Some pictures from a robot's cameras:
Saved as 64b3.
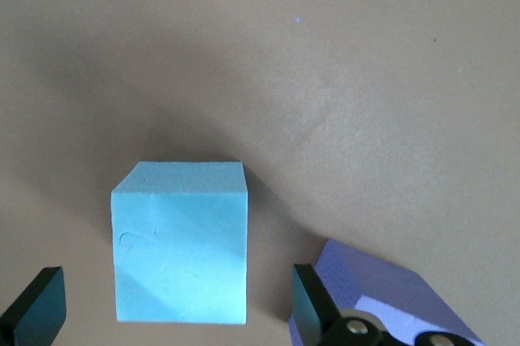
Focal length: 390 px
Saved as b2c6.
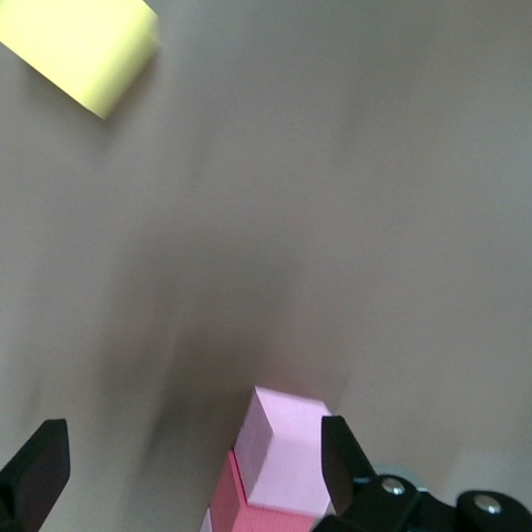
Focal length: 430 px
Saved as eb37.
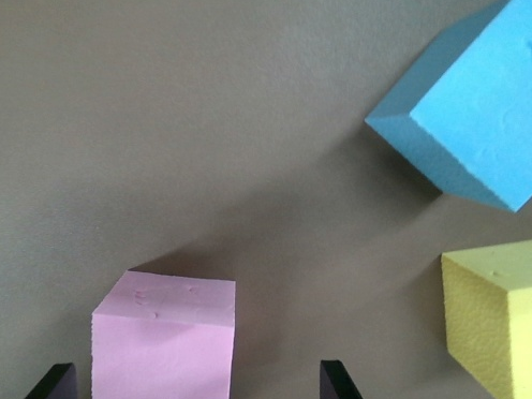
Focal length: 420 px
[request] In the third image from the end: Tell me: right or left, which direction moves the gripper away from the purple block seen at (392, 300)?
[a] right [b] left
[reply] b
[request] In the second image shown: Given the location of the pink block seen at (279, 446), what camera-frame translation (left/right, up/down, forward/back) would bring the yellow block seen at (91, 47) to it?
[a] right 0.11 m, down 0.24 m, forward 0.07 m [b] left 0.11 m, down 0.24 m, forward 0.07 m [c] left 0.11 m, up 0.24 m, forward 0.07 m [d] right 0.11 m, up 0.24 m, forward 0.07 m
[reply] a
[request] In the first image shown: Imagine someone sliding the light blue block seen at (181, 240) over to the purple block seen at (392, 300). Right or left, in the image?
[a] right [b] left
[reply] a
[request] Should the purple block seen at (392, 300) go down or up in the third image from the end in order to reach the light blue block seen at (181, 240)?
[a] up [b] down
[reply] a
